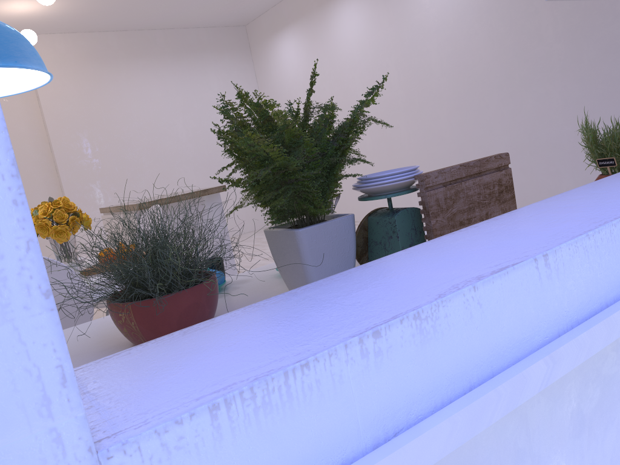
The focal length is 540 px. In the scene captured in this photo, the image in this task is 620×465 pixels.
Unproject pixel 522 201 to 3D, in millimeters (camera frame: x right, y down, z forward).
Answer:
(1878, -275, 4739)

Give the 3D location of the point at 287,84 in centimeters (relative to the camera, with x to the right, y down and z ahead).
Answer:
(-31, -201, 729)

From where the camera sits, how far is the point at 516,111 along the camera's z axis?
15.0 feet

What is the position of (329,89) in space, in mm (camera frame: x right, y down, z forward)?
(241, -1752, 6571)

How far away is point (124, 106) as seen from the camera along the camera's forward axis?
22.5 ft

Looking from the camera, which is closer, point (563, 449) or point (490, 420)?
point (490, 420)

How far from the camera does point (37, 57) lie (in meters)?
1.92

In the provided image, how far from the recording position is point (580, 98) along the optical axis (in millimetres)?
4111

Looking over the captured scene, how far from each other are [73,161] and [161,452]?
690 centimetres

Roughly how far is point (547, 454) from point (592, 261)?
18.3 inches

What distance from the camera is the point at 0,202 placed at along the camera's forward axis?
270 mm

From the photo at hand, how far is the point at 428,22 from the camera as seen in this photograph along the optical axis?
5111mm

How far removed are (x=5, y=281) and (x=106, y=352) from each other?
0.94 metres

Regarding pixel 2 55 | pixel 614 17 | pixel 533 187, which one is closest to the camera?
pixel 2 55

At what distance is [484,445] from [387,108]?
535 centimetres

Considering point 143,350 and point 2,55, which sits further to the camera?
point 2,55

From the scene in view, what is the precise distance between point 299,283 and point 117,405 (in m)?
0.86

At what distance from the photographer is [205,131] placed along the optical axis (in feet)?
24.5

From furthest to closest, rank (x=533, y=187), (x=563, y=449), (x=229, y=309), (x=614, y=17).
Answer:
(x=533, y=187)
(x=614, y=17)
(x=229, y=309)
(x=563, y=449)

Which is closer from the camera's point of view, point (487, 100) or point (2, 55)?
point (2, 55)

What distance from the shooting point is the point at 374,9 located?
5.64 meters

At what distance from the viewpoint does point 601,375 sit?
0.97 m

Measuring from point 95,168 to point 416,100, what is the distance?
398cm
